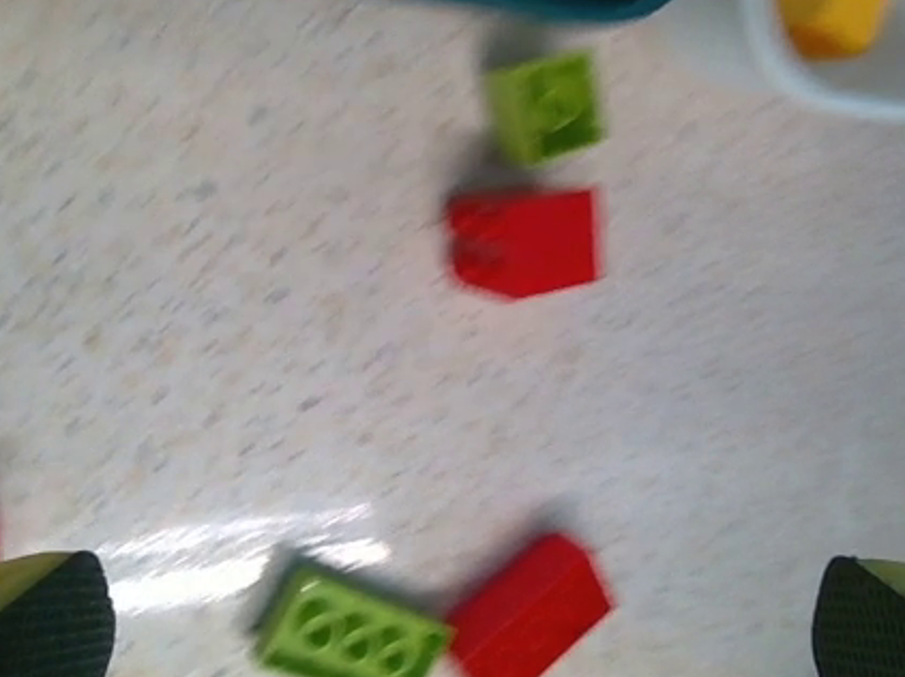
Input: If the arm was aimed at the red lego at x=528, y=618 but stopped at the green lego at x=348, y=630, on which side of its target did it miss, left or right?
(A) left
(B) right
Output: (A) left
Input: Suppose the image is rotated so its left edge becomes the top edge. Would the red lego at x=528, y=618 be below or above the green lego at x=348, y=630?
(A) above
(B) below
Output: (B) below
